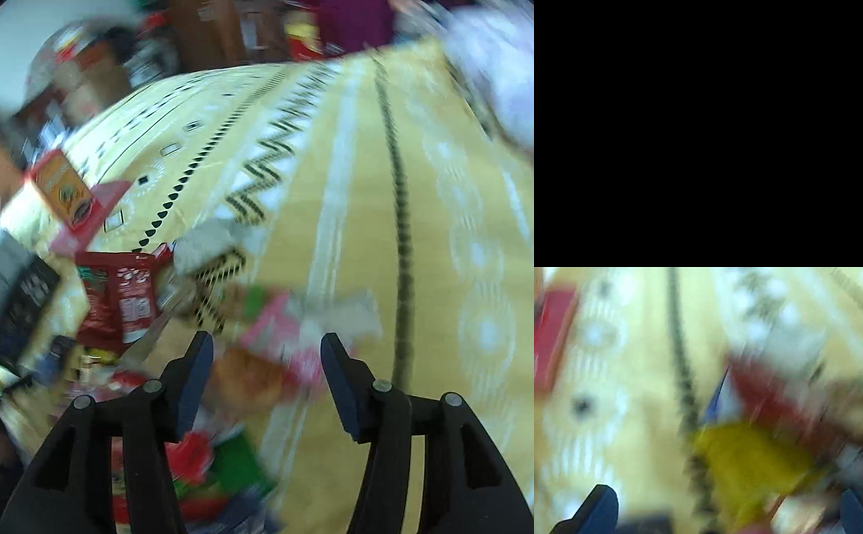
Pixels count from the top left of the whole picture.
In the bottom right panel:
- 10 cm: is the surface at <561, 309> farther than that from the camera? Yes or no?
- Yes
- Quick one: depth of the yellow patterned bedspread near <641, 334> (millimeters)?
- About 305 mm
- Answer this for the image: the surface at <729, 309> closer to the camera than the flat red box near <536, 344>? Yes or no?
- No
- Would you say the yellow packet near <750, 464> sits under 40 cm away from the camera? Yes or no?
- Yes
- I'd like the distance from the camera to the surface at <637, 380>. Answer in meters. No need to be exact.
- About 0.26 m
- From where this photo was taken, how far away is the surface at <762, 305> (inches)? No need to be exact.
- About 15 in
